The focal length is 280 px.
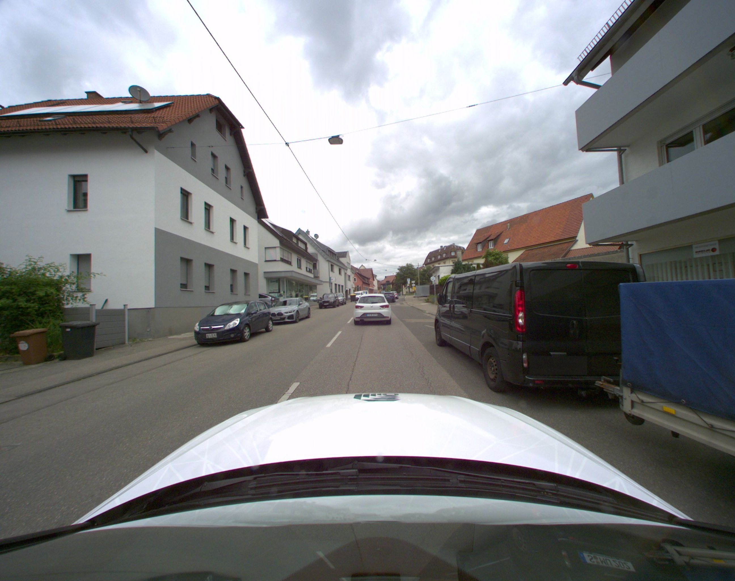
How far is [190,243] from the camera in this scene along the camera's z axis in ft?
43.7

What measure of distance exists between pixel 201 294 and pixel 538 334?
15050 mm

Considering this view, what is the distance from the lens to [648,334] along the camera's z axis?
2.27 meters

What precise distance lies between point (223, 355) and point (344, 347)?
3.35m

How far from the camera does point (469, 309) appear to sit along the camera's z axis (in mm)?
5249

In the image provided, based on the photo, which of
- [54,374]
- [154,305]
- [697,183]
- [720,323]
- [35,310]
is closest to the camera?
[720,323]

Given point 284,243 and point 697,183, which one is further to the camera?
point 284,243

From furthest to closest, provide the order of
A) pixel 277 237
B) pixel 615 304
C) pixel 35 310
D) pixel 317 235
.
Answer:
pixel 317 235, pixel 277 237, pixel 35 310, pixel 615 304

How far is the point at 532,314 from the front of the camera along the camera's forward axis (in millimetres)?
3609

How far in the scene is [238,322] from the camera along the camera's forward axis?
958 cm

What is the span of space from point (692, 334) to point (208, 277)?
17290mm

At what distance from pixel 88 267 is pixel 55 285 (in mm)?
3107

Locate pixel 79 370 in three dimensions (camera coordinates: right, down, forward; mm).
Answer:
(-7119, 1941, 6674)

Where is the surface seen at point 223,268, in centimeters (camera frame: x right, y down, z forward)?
(-874, -117, 1607)

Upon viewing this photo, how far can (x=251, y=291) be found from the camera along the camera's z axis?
19791 millimetres

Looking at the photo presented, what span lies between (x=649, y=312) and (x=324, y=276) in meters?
45.2

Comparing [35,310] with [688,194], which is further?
[35,310]

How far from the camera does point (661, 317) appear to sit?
2166 mm

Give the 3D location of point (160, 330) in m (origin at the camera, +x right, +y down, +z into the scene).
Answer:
(-8.67, 1.69, 11.23)

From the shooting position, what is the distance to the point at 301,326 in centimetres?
1361

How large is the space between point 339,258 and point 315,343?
173ft

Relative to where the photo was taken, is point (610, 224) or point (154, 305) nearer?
point (610, 224)

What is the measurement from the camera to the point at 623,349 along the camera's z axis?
8.10 feet
